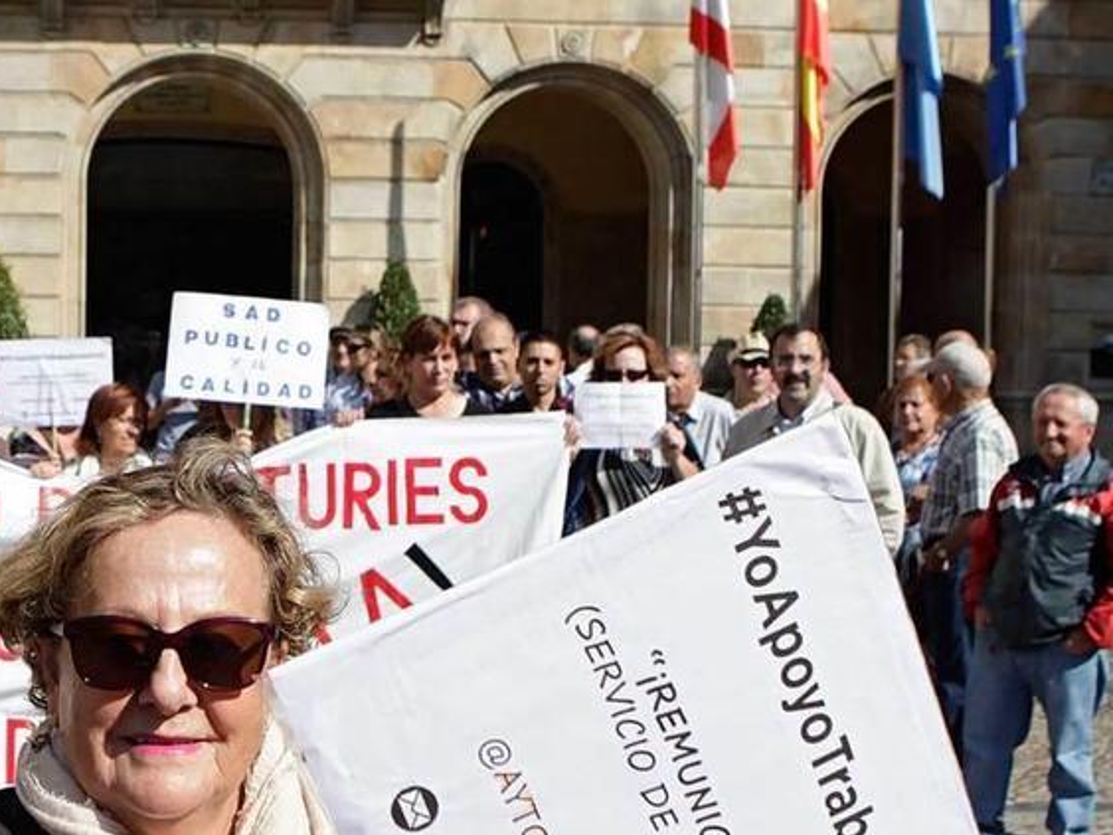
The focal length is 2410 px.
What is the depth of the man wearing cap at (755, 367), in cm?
1109.4
